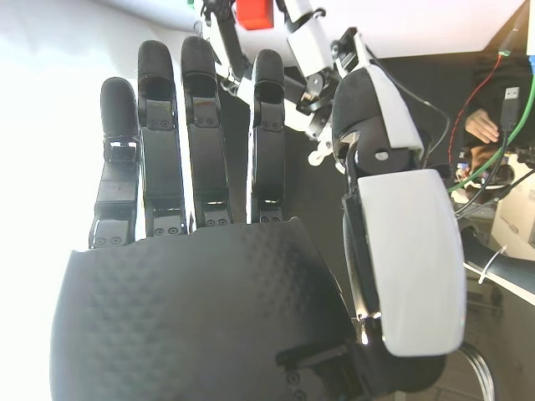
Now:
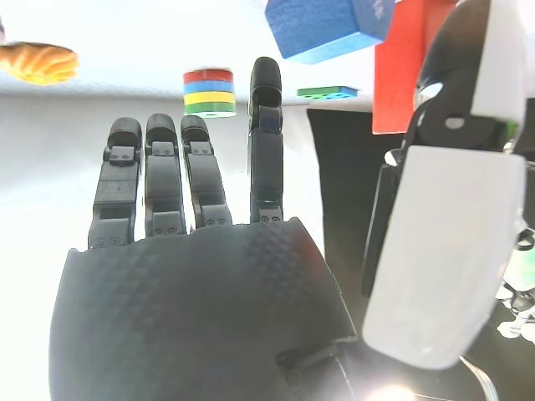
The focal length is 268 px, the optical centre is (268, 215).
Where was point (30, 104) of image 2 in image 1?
out of view
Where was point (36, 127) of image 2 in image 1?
out of view
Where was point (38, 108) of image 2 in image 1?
out of view
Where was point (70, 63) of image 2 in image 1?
out of view
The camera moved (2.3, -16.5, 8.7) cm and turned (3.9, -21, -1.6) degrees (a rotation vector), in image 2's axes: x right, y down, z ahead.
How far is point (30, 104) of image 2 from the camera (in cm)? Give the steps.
Same point in image 1: out of view, so can't triangulate
Depth by eye ≈ 28.3 cm
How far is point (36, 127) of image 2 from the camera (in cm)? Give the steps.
Same point in image 1: out of view, so can't triangulate
Depth by eye ≈ 29.1 cm
